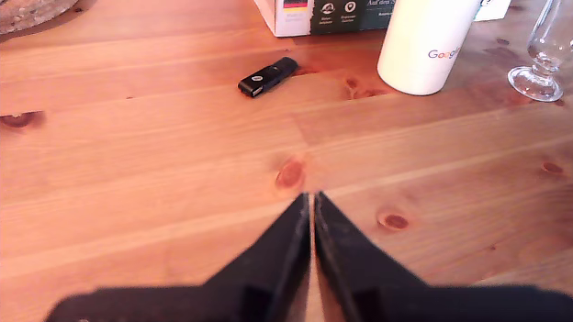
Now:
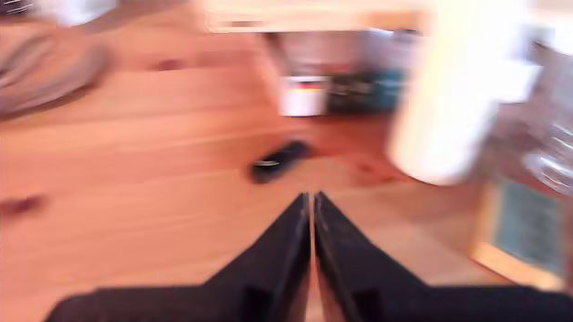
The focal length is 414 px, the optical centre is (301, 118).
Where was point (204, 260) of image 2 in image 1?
[203, 162]
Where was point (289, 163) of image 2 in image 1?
[279, 79]
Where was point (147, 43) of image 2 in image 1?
out of view
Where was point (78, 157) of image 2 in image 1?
[73, 75]
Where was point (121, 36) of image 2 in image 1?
out of view
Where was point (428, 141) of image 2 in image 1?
[412, 53]
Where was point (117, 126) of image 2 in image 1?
[109, 46]
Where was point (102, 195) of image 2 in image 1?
[101, 108]
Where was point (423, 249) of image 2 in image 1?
[405, 150]
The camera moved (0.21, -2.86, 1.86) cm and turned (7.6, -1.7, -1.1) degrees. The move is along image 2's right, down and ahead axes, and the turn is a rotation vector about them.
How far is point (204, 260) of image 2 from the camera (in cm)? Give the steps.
Same point in image 1: (203, 162)
Lens distortion: small
With the camera's turn undone = (203, 162) rotated by (-7.6, 1.7, 1.1) degrees = (212, 216)
Disparity in y = 216 - 260 = -44 px
Pixels from centre = 216 - 118 = 98 px
Depth = (focal length * move down - pixels from centre * move ahead) / disparity = (414 * (-2.86) - 98 * 1.86) / (-44) = (-1184.04 - 182.28) / (-44) = -1366.32 / (-44) = 31.1 cm
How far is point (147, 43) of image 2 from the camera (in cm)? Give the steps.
Same point in image 1: out of view, so can't triangulate
Estimated depth: about 58.6 cm
